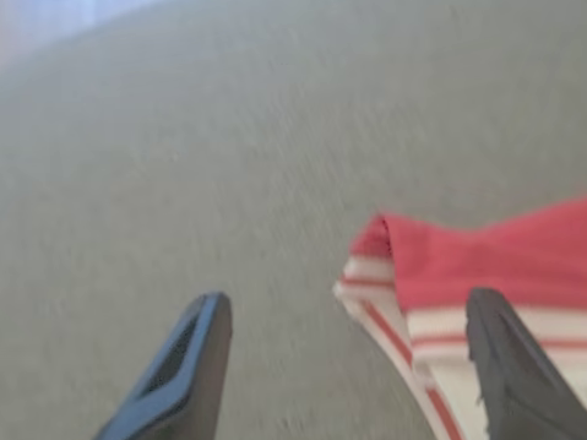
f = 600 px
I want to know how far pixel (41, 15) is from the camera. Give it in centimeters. 119.6 centimetres
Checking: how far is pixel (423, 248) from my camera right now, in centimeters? 20.3 centimetres
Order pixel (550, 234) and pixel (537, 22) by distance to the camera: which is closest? Pixel (550, 234)
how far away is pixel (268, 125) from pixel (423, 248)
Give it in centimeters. 12.4 centimetres
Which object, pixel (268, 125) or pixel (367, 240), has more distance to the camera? Pixel (268, 125)
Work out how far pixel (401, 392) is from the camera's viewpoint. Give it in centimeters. 20.7 centimetres
